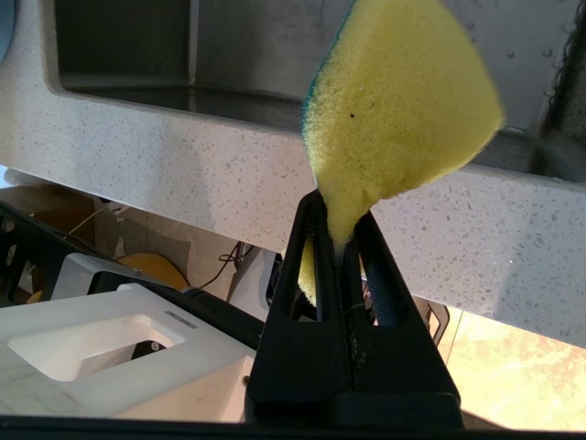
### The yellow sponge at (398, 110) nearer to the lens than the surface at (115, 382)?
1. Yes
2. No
1

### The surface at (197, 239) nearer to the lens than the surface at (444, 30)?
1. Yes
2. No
2

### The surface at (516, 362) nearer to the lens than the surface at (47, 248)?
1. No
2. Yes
1

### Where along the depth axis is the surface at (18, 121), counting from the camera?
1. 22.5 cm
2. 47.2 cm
2

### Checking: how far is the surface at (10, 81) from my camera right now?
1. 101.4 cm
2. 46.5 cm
2

